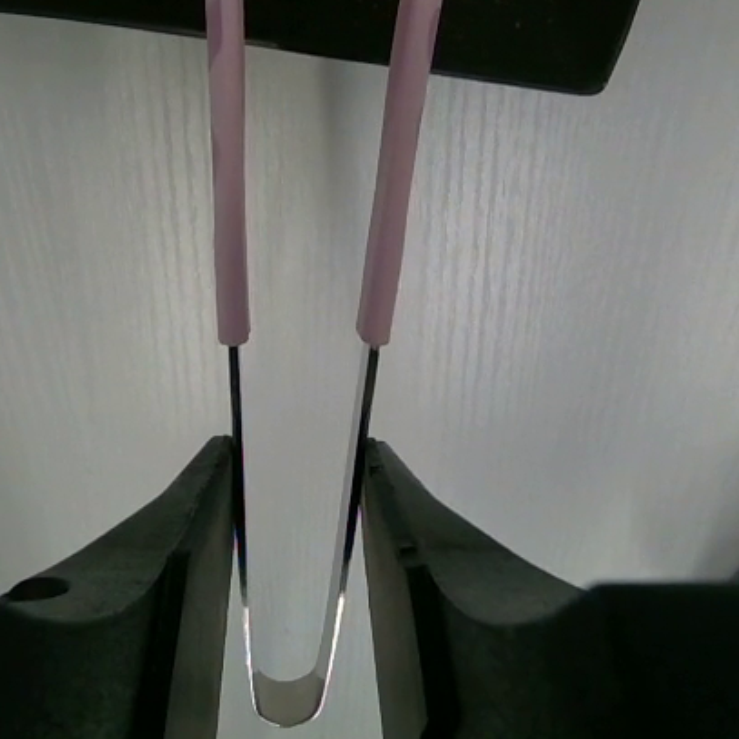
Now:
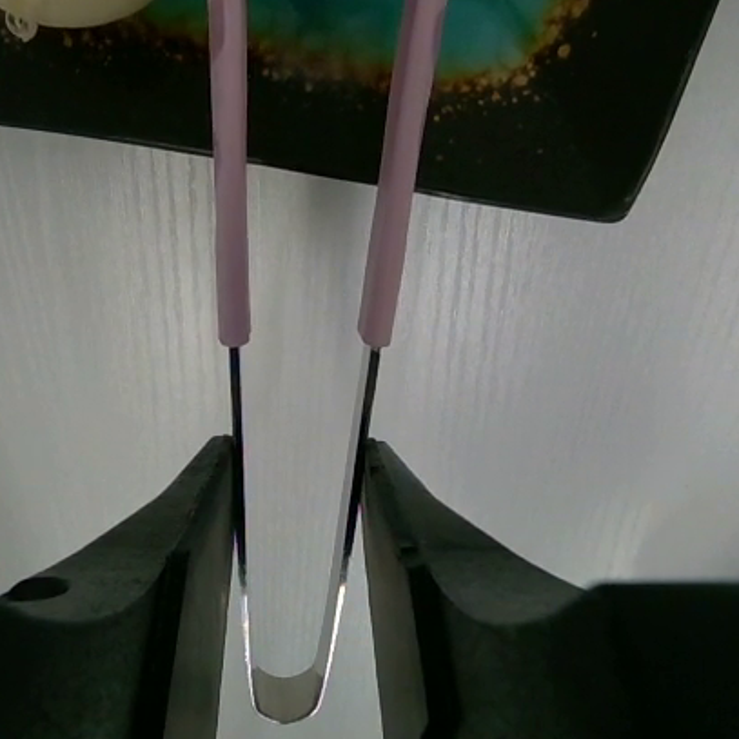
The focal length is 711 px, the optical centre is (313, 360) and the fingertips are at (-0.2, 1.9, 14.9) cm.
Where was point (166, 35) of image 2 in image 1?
out of view
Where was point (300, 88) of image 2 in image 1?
out of view
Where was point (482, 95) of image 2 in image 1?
out of view
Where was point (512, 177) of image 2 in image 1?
[494, 52]
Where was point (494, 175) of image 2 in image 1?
[475, 50]
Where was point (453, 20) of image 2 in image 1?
out of view
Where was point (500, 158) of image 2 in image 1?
[480, 34]
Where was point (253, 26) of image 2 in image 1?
out of view
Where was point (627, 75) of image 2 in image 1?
out of view
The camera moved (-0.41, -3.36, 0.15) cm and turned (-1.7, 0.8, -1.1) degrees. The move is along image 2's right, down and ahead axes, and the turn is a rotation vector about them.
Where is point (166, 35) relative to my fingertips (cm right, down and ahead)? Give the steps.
In image 1: out of view, so can't triangulate
Depth ≈ 15.0 cm
Right of the camera = (x − centre x) × depth ÷ focal length = (166 − 313) × 15.0 ÷ 711 = -3.1 cm
Down from the camera = (y − centre y) × depth ÷ focal length = (35 − 360) × 15.0 ÷ 711 = -6.9 cm
Offset = (right, down, depth) − fingertips = (-3.1, -6.9, 15.0) − (-0.2, 1.9, 14.9) = (-2.9, -8.8, 0.1) cm
Is that point where the fingertips would close? no
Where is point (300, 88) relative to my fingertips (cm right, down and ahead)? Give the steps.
In image 1: out of view, so can't triangulate
Depth ≈ 15.4 cm
Right of the camera = (x − centre x) × depth ÷ focal length = (300 − 313) × 15.4 ÷ 711 = -0.3 cm
Down from the camera = (y − centre y) × depth ÷ focal length = (88 − 360) × 15.4 ÷ 711 = -5.9 cm
Offset = (right, down, depth) − fingertips = (-0.3, -5.9, 15.4) − (-0.2, 1.9, 14.9) = (-0.1, -7.8, 0.5) cm
Is that point where the fingertips would close? no
